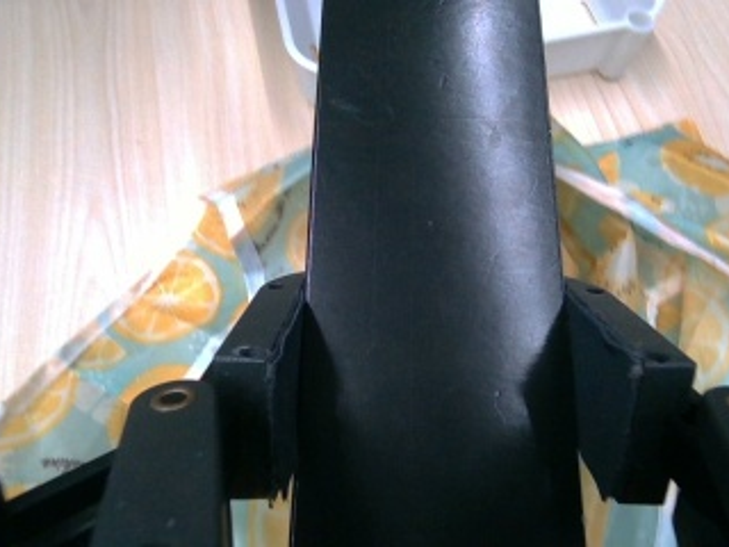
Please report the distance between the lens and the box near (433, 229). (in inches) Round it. 4 in
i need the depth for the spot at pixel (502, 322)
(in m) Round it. 0.09 m
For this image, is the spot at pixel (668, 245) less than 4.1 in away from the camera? no
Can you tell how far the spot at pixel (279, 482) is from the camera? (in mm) 73 mm
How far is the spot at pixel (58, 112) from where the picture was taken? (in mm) 279 mm
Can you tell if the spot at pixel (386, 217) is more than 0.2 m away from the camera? no
